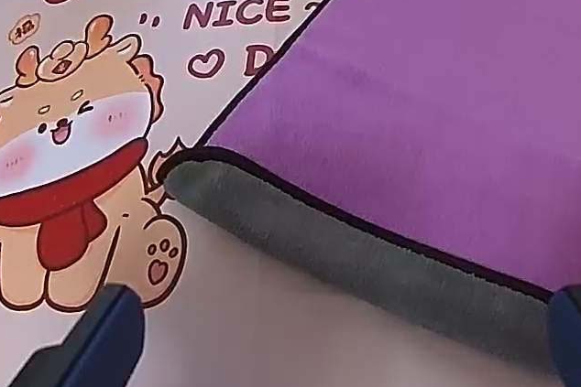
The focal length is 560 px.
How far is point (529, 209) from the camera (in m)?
0.34
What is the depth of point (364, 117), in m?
0.39
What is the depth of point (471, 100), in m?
0.39
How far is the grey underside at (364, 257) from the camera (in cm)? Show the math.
True span ≈ 3.7 cm
Opposite edges: (350, 292), (375, 235)
Span in pixels = √((375 - 350)² + (292 - 235)²) = 62 px
Distance from the camera = focal length · true span / span in pixels = 560 · 3.7 / 62 = 33.4 cm
